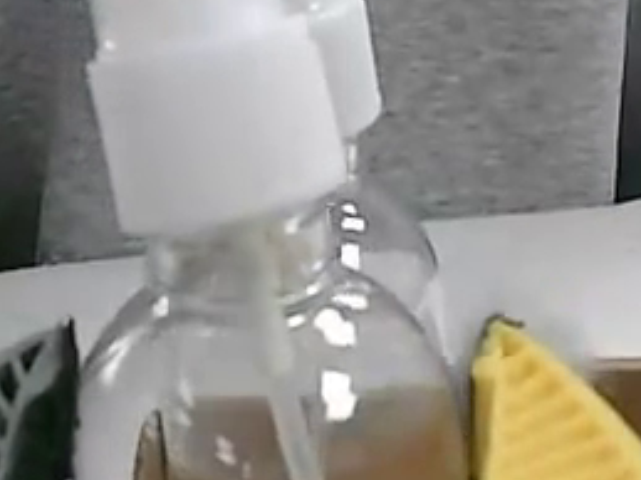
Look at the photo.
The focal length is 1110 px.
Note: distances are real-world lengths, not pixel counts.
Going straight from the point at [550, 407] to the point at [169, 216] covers 4 cm.
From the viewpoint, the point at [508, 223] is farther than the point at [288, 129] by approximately 32 cm.
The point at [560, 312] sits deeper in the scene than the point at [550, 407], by 26 cm.
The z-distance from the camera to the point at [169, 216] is 10 cm.
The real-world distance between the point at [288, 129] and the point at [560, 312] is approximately 28 cm.
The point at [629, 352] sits 35 cm from the camera.
